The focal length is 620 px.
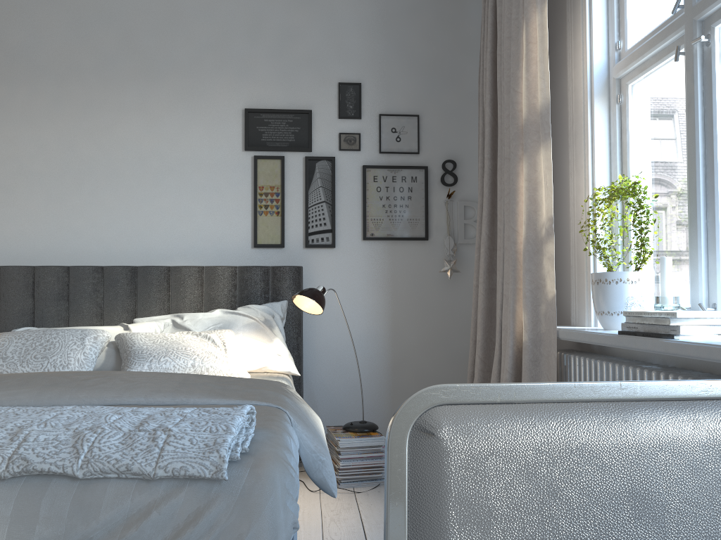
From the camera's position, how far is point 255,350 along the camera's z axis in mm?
2899

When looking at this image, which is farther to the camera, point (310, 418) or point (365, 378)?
point (365, 378)

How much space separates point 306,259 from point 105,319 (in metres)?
1.08

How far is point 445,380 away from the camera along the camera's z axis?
347 cm

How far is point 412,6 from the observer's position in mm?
3523

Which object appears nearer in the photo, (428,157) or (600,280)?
(600,280)

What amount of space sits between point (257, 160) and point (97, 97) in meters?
0.91

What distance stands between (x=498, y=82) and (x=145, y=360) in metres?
2.04

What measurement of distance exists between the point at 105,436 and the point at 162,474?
0.55ft

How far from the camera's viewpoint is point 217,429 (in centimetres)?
133

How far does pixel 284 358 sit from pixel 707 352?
186 cm

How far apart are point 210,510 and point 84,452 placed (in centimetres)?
27

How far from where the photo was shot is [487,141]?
3044 mm

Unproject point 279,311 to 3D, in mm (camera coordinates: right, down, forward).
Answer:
(-410, 154, 3150)

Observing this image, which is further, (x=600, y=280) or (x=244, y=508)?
(x=600, y=280)

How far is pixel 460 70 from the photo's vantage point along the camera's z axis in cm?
354

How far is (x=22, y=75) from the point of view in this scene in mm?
3320

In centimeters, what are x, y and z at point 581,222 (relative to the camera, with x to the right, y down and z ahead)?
(92, -25, 259)

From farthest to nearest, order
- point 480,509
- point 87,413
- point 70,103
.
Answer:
point 70,103, point 87,413, point 480,509

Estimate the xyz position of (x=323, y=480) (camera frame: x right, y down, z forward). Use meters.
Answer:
(-0.12, 0.63, 1.99)

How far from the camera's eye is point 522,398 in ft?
1.51

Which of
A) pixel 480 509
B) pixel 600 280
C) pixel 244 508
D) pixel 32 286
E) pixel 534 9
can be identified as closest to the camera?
pixel 480 509

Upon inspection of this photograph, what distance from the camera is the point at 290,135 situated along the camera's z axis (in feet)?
11.2
